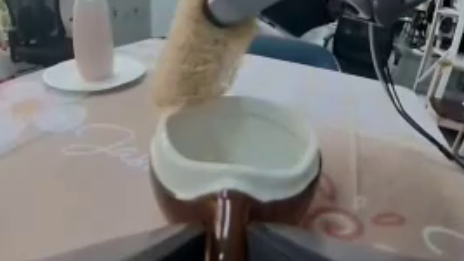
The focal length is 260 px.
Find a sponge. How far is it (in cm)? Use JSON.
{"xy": [198, 63], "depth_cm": 17.0}
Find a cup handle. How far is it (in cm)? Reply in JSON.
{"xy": [225, 239], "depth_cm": 10.4}
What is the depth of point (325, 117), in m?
0.313
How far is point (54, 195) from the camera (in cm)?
16.6
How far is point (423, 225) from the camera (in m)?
0.160
